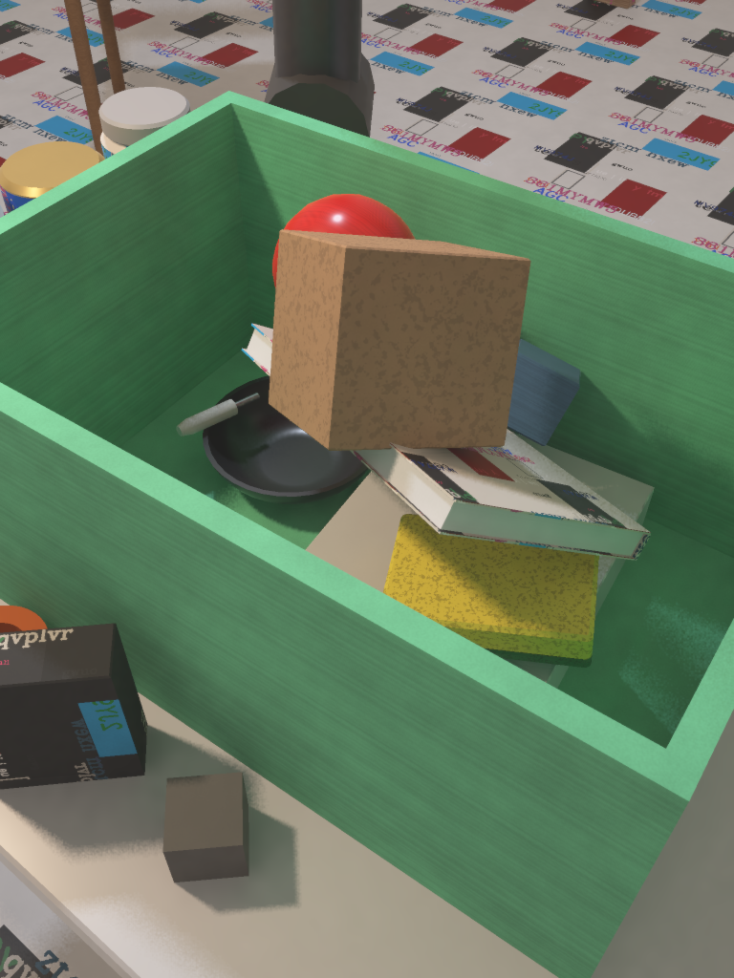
### If you measured from the camera, would the plug near (213, 415) or the box near (395, 340) be closer?
[A] the plug
[B] the box
B

### Does the camera see the spot at pixel (732, 970) from a shorter distance than the spot at pixel (168, 208)?
[A] Yes
[B] No
A

### depth of the cube near (540, 393)
[A] 833 mm
[B] 1432 mm
[C] 484 mm
C

### Report the point-to-point distance between the cube near (540, 393) and the box near (395, 340).
[A] 688 mm
[B] 1494 mm
[C] 146 mm
[D] 317 mm
C

### Find the distance between the sponge near (498, 592) and the camera.
[A] 1350 mm
[B] 756 mm
[C] 423 mm
[D] 237 mm
C

### Compute the depth of the spot at pixel (327, 287) in camera coordinates.
[A] 192 mm
[B] 668 mm
[C] 103 mm
[D] 358 mm
D

### Can you estimate how far the sponge near (498, 592) is from the plug near (213, 415)?
[A] 106 mm
[B] 436 mm
[C] 883 mm
[D] 215 mm
D

